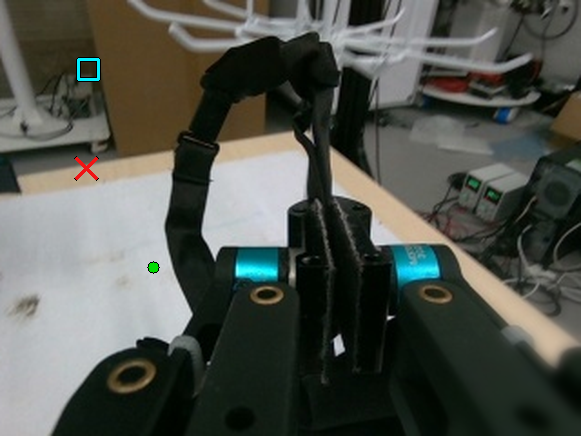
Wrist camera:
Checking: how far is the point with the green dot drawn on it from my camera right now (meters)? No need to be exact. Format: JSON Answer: {"result_m": 0.4}
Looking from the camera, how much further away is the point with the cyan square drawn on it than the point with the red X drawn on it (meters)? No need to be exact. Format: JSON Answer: {"result_m": 1.6}
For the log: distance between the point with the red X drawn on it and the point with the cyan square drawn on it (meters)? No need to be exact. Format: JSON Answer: {"result_m": 2.0}
